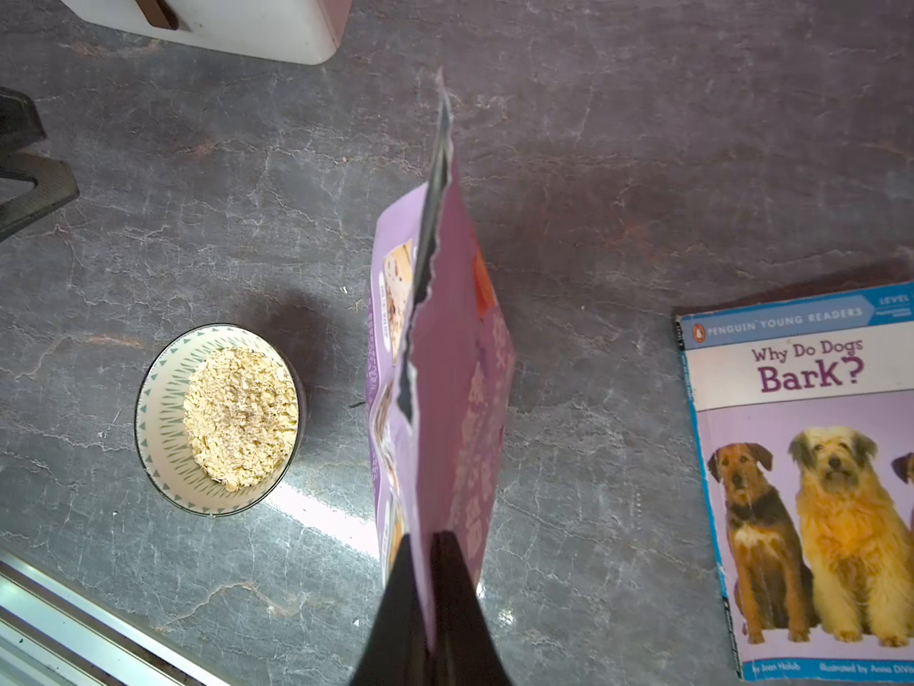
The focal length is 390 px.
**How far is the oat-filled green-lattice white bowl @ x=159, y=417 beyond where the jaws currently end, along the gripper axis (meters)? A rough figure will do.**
0.15 m

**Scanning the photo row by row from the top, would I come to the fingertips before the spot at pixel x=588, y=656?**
Yes

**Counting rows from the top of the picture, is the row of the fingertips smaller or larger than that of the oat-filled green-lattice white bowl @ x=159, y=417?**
Larger

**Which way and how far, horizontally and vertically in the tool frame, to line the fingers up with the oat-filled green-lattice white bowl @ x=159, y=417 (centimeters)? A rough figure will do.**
Left by 19 cm, then down by 8 cm

